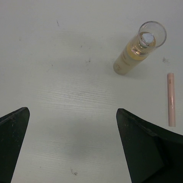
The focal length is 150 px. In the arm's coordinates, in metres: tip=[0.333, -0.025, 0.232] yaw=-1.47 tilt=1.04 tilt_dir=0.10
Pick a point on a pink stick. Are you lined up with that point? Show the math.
Pink stick: at (171, 99)
Spot straight below the gripper: (75, 114)
Offset right in the image ≈ 0.233 m
Offset up in the image ≈ 0.039 m
Image right, in the arm's axes = (cos(yaw), sin(yaw)) = (cos(-1.47), sin(-1.47)) = (0.101, -0.995)
Image up, in the arm's axes = (-sin(yaw), cos(yaw)) = (0.995, 0.101)
Move = offset right × image right + offset up × image up = 0.233 × (0.101, -0.995) + 0.039 × (0.995, 0.101) = (0.062, -0.228) m
Target = tip + move = (0.333, -0.025) + (0.062, -0.228) = (0.395, -0.253) m
Length of the move = √(0.062² + (-0.228)²) = 0.236 m
Lined up (within 0.02 m)? 0.236 ≥ 0.02, so no
